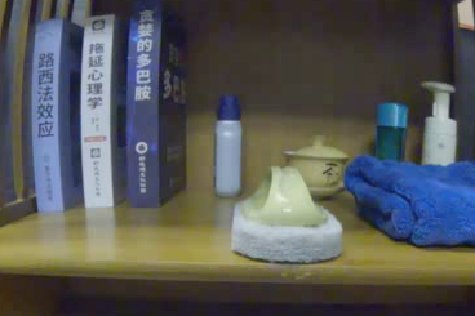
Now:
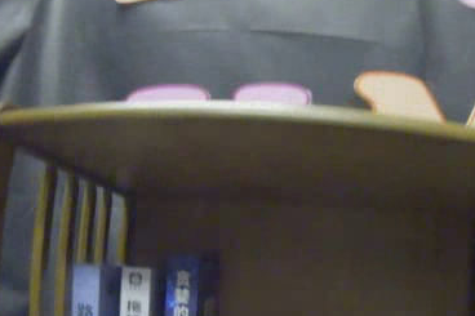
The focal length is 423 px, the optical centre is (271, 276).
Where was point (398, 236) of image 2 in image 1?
[366, 9]
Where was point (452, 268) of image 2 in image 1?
[425, 44]
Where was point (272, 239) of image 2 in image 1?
[238, 10]
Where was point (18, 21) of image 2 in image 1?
out of view
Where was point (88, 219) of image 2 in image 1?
out of view
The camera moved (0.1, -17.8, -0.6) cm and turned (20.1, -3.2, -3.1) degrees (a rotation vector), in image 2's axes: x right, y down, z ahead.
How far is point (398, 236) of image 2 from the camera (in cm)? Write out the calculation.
In image 1: (366, 9)
Lens distortion: too large to triangulate
Depth ≈ 60.9 cm
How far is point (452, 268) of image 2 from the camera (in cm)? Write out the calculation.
In image 1: (425, 44)
Lens distortion: too large to triangulate
Depth ≈ 60.7 cm
